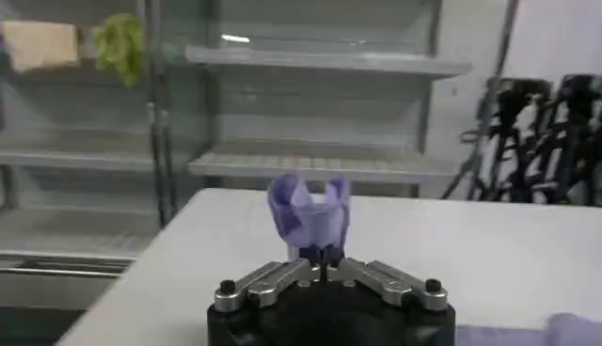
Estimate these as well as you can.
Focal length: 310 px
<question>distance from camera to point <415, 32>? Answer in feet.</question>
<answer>4 feet</answer>
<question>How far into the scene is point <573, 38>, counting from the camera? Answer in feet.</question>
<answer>5 feet</answer>
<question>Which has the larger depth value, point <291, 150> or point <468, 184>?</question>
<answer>point <291, 150></answer>
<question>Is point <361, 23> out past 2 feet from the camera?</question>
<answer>yes</answer>
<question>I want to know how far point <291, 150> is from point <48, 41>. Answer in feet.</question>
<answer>3 feet</answer>
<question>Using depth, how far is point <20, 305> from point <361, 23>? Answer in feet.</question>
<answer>5 feet</answer>
